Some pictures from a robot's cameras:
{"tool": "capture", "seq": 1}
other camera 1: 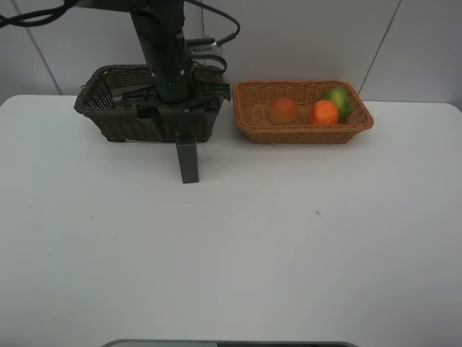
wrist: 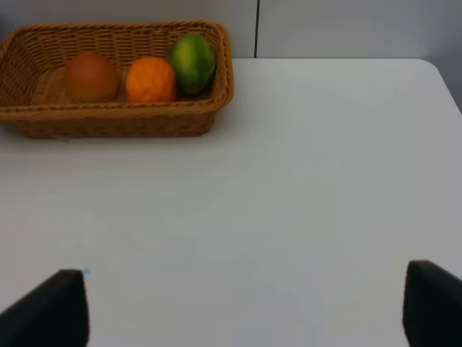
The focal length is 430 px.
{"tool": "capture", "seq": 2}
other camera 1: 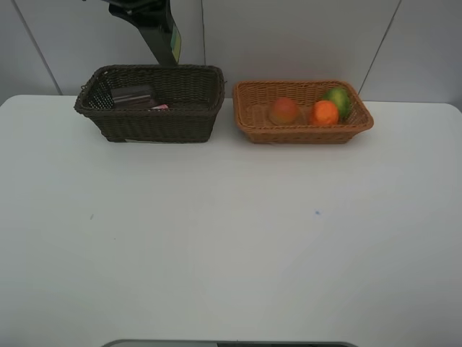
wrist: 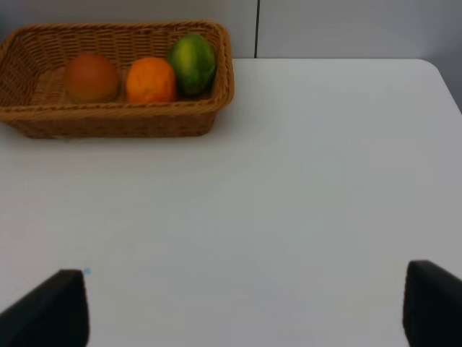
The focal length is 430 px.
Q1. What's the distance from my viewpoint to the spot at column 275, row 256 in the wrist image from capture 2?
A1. 42.6 centimeters from the camera.

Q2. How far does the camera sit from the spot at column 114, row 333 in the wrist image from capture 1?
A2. Approximately 37.7 centimeters.

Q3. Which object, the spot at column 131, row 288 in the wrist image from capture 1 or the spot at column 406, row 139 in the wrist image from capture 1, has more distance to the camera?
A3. The farther one is the spot at column 406, row 139 in the wrist image from capture 1.

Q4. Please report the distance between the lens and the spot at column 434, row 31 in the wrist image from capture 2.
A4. Somewhere near 62.2 centimeters.

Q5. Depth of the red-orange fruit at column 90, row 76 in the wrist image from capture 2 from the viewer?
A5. 53.1 centimeters or so.

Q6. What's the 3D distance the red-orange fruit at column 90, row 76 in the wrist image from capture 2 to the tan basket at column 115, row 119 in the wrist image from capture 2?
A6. Best guess: 7.8 centimeters.

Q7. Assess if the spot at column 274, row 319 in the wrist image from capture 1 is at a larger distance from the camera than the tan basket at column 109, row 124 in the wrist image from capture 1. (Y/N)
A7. N

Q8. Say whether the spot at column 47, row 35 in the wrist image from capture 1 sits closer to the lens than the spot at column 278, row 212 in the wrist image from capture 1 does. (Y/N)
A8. N

